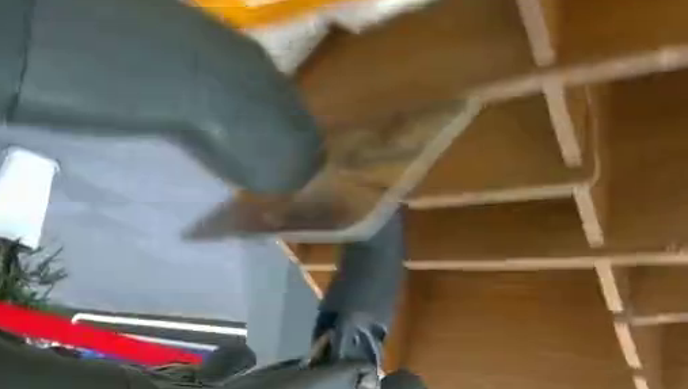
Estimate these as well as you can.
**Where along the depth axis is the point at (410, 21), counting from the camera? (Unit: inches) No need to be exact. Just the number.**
6

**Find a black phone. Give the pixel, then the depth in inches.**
black phone not found

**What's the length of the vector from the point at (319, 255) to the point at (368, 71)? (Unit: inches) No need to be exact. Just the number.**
3

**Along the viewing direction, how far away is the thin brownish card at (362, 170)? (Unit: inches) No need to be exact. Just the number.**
6

